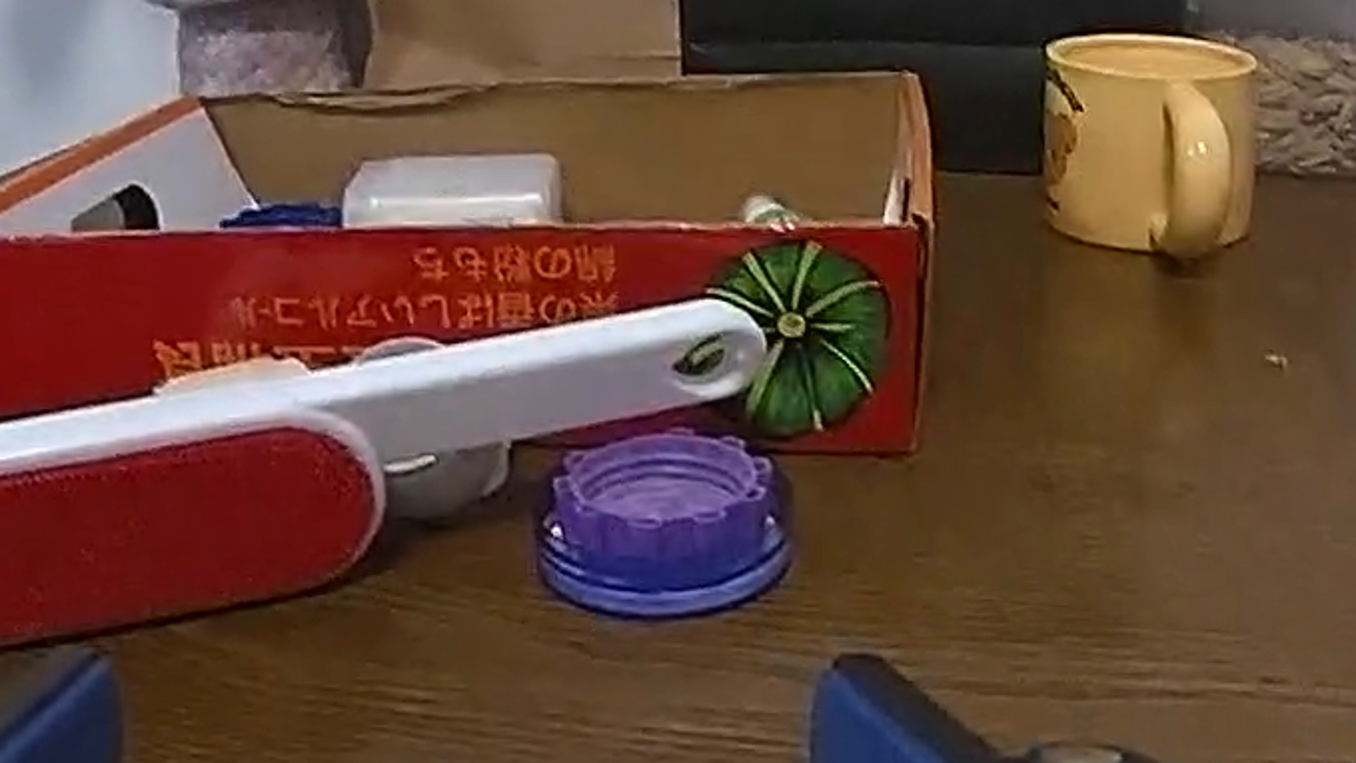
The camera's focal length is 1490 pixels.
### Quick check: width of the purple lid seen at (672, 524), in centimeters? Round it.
6 cm

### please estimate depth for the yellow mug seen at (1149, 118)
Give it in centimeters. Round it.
55 cm

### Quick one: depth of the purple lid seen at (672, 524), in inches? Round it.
14 in

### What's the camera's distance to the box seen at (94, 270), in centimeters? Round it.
47 cm

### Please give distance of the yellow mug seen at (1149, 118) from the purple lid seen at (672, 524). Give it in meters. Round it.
0.33 m

